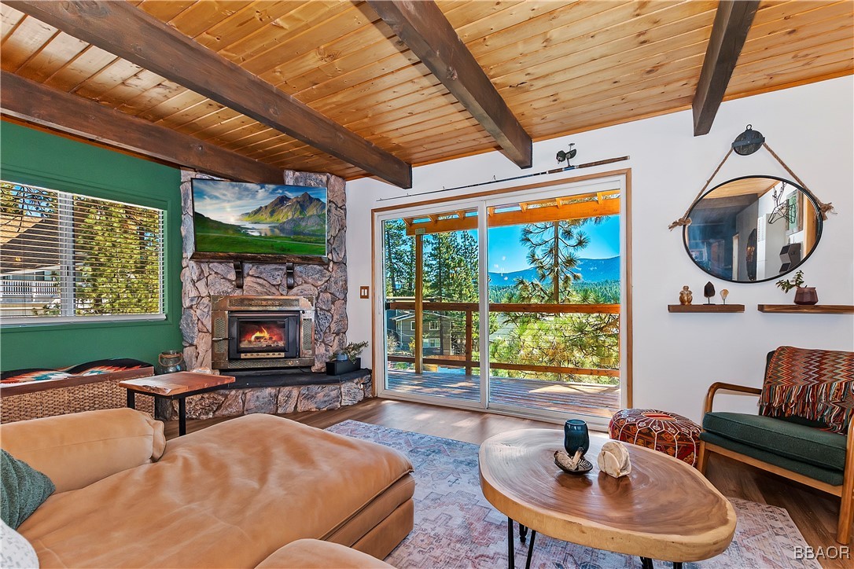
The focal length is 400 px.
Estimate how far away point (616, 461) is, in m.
1.531
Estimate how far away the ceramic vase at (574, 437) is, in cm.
160.5
